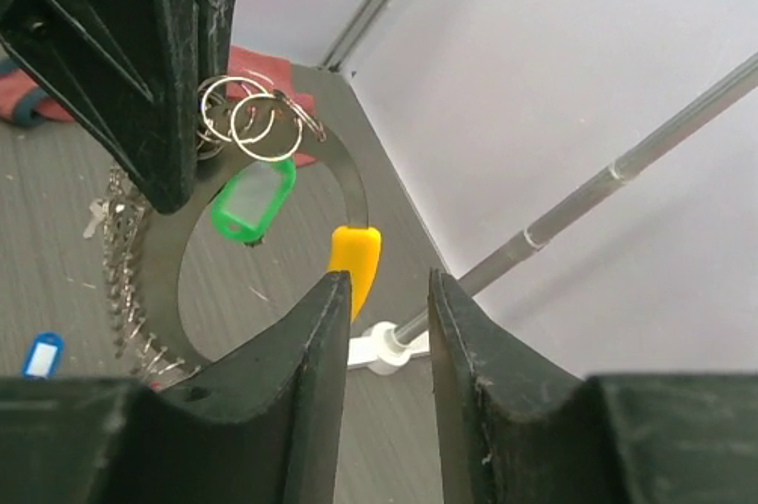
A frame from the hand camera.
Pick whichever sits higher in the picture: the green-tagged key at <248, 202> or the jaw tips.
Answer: The green-tagged key at <248, 202> is higher in the picture.
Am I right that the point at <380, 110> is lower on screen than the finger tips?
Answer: No.
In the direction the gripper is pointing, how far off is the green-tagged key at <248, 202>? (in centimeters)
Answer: Measured along the approach axis, the fingertips are short of the green-tagged key at <248, 202> by 5 centimeters.
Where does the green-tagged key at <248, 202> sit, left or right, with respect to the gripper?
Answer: For alignment with the green-tagged key at <248, 202>, the direction of travel is left.
